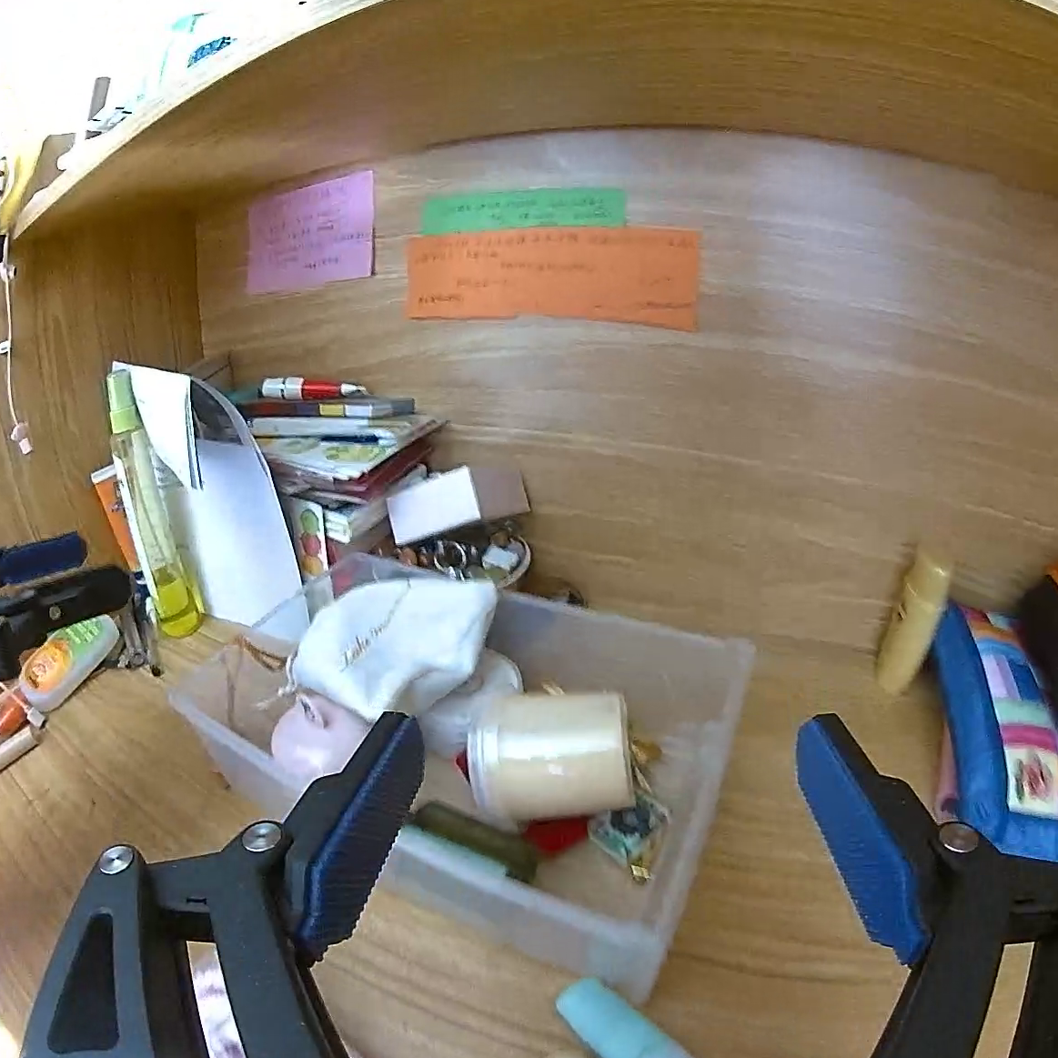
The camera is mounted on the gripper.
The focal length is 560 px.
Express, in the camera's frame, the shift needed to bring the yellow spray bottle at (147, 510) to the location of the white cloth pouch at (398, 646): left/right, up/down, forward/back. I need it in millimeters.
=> Right 233 millimeters, then down 85 millimeters, then back 36 millimeters
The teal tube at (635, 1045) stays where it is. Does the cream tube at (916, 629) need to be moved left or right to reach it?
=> Left
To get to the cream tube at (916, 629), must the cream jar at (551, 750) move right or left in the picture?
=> Right
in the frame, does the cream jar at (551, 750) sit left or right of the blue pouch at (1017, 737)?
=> Left
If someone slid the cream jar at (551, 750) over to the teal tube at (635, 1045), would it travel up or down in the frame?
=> Down
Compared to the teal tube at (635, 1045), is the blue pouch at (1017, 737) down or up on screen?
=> Up
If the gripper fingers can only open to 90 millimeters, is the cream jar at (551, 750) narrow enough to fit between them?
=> Yes
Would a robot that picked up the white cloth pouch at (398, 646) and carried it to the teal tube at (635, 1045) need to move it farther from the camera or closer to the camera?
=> Closer
